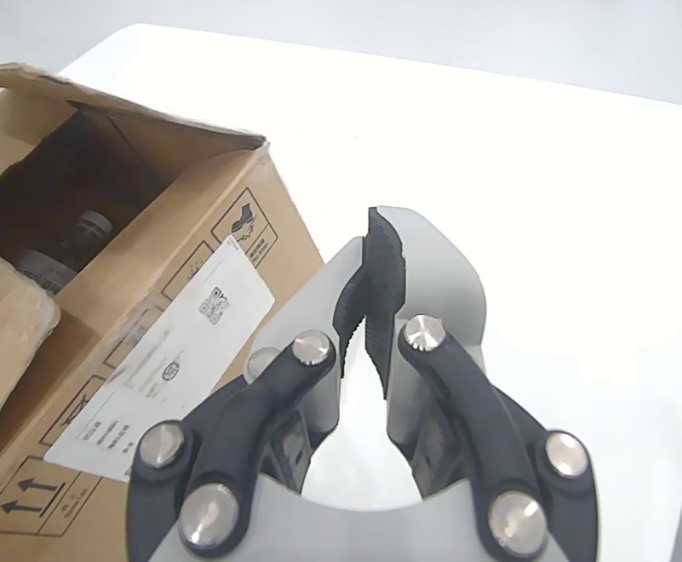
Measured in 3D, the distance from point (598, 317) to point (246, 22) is 2.23 meters.
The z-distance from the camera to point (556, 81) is 1.29 meters.
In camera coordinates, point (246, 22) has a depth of 1.95 meters.
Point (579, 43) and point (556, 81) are 0.25 meters apart.
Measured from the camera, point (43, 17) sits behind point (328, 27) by 0.85 meters.
